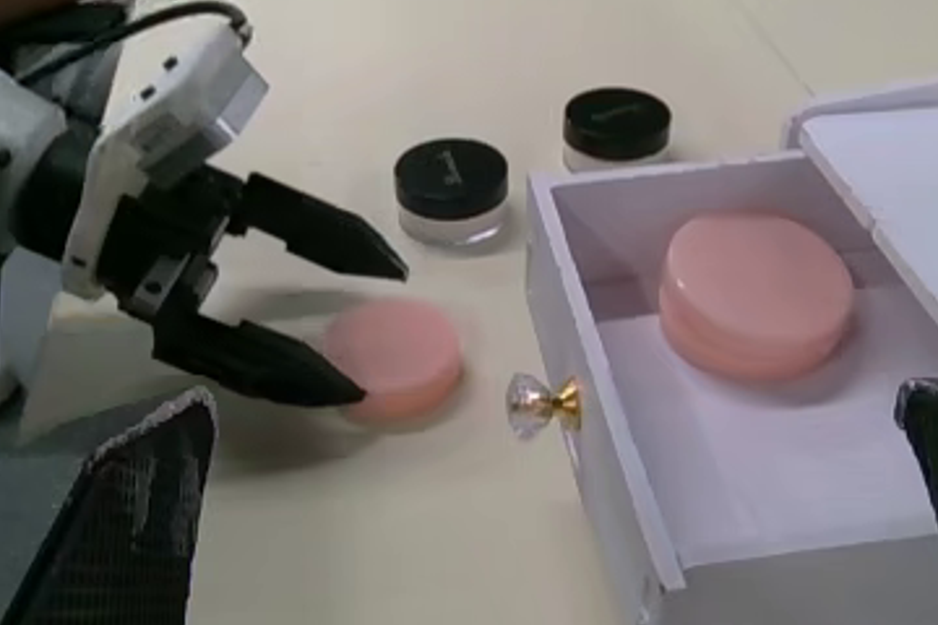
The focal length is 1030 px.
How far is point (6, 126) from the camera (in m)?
0.353
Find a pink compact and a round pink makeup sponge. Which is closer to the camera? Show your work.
Pink compact: pixel (756, 292), depth ≈ 28.4 cm
Round pink makeup sponge: pixel (397, 347), depth ≈ 39.0 cm
Depths: 28.4 < 39.0
Closer to the camera: pink compact
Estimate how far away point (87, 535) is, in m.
0.071
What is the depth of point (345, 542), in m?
0.339
